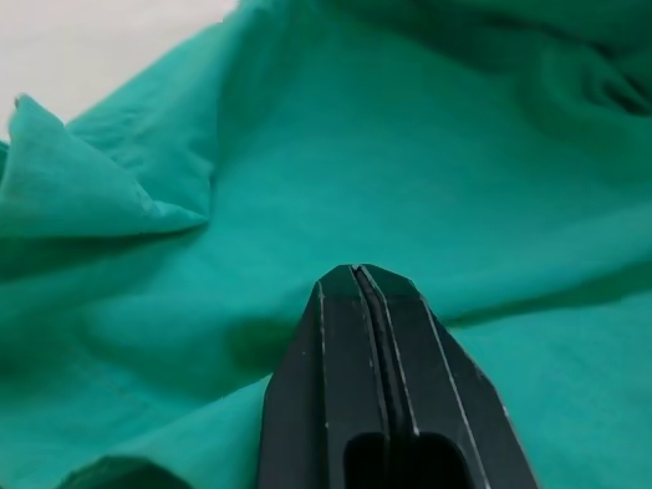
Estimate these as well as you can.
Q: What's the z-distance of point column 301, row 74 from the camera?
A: Its depth is about 15.7 cm.
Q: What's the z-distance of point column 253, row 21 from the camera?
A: Its depth is about 14.8 cm.
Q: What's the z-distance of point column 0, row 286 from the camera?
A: Its depth is about 9.7 cm.
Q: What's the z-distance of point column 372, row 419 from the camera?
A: Its depth is about 5.8 cm.
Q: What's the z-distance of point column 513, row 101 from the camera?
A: Its depth is about 15.7 cm.
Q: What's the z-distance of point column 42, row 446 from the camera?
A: Its depth is about 8.2 cm.
